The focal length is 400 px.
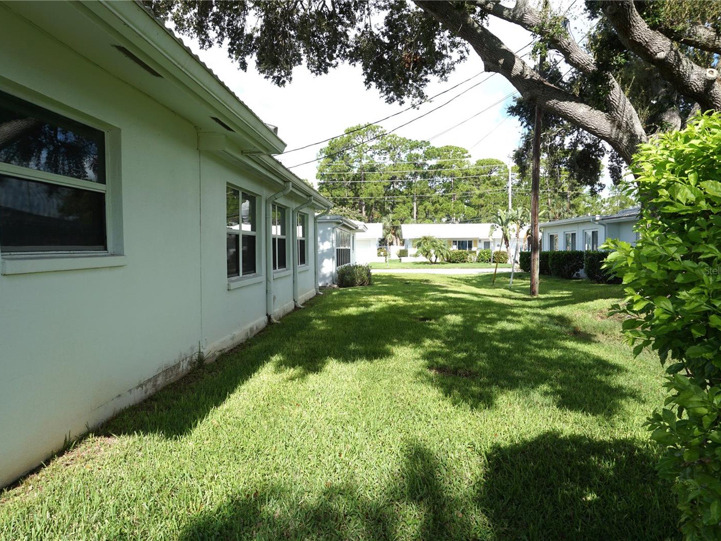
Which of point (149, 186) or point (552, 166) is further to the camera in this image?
point (552, 166)

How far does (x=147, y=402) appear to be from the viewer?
386cm

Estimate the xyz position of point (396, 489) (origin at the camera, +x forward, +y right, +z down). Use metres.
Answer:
(2.59, 0.23, 1.42)

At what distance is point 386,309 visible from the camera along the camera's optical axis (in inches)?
395

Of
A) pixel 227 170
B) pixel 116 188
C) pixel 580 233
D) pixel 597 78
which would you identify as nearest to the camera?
pixel 116 188

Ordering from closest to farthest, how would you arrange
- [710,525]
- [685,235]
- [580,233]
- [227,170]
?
[710,525]
[685,235]
[227,170]
[580,233]

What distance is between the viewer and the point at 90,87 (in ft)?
10.3

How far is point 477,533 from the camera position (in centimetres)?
224

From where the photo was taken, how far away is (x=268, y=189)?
314 inches

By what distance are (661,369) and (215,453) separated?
556cm

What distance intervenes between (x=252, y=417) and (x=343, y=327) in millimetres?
4228

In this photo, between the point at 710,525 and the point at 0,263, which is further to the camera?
the point at 0,263

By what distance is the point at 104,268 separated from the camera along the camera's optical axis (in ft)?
10.8

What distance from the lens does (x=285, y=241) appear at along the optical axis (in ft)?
32.1

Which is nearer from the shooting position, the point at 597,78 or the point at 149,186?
the point at 149,186

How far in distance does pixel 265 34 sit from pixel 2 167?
923 cm

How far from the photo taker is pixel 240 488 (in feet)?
8.34

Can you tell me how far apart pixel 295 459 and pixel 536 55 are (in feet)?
26.7

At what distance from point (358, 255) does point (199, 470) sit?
31.3 metres

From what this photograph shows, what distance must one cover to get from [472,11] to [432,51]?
7.73 feet

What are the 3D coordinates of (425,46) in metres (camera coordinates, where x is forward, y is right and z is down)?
(10.25, 1.63, -5.69)

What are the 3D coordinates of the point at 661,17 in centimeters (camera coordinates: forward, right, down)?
(724, 526, -444)

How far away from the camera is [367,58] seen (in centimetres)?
1081
